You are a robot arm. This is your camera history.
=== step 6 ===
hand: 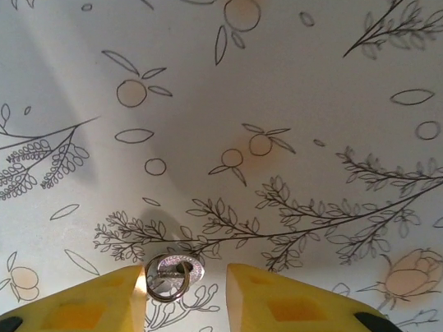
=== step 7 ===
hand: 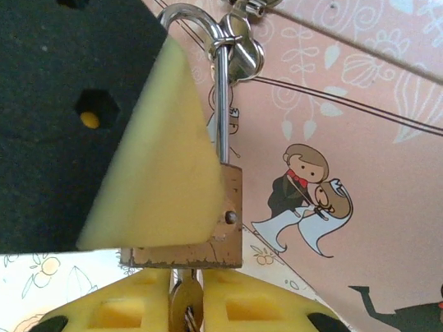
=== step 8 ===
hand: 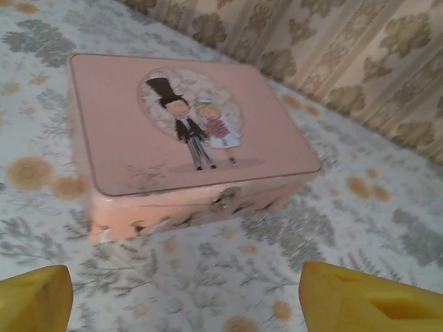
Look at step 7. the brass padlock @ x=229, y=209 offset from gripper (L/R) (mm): right by 10
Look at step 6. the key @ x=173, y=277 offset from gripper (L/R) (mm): left by 4
